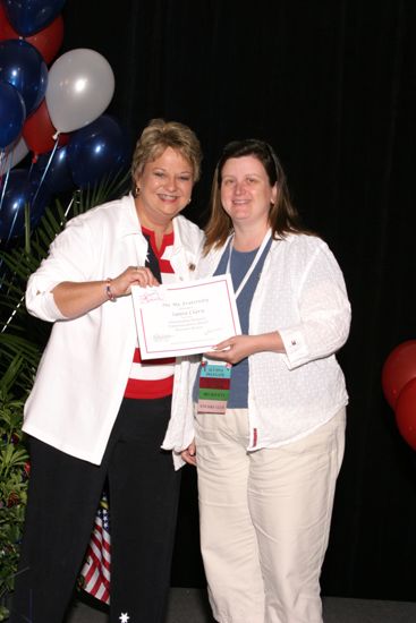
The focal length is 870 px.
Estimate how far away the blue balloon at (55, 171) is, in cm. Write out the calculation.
Endpoints: (59, 146), (59, 194)
Real span ≈ 18.7 cm
Span in pixels = 194 - 146 = 48 px
Depth = focal length * real span / span in pixels = 870 * 18.7 / 48 = 338.9 cm
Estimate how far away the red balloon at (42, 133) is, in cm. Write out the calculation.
Endpoints: (39, 105), (64, 144)
Real span ≈ 18.0 cm
Span in pixels = sqrt((64 - 39)^2 + (144 - 105)^2) = 46 px
Depth = focal length * real span / span in pixels = 870 * 18.0 / 46 = 340.4 cm
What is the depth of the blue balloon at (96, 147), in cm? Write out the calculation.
Endpoints: (69, 169), (124, 135)
Real span ≈ 24.7 cm
Span in pixels = sqrt((124 - 69)^2 + (169 - 135)^2) = 65 px
Depth = focal length * real span / span in pixels = 870 * 24.7 / 65 = 330.6 cm
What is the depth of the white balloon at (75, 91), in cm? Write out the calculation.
Endpoints: (78, 48), (78, 129)
Real span ≈ 30.7 cm
Span in pixels = 129 - 48 = 81 px
Depth = focal length * real span / span in pixels = 870 * 30.7 / 81 = 329.7 cm
